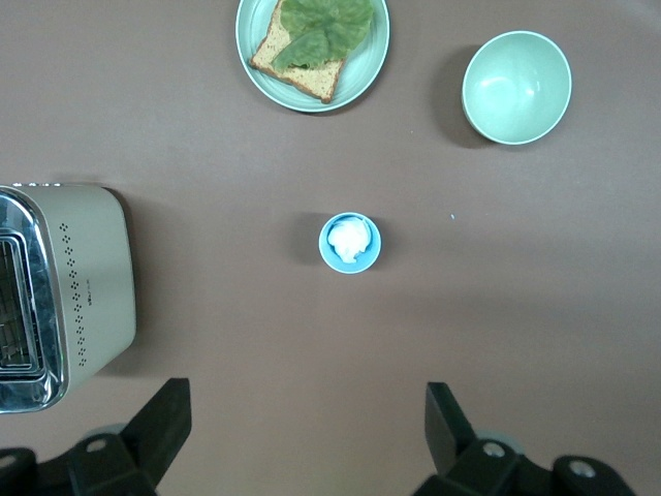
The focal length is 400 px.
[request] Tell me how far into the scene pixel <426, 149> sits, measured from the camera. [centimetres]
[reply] 55.5 cm
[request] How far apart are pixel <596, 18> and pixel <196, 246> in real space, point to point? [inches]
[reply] 24.6 in
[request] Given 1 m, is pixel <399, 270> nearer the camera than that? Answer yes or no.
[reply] yes
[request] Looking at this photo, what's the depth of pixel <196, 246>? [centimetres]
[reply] 58.2 cm
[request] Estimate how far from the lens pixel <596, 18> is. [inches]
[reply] 20.6 in
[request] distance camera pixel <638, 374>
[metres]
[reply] 0.606 m
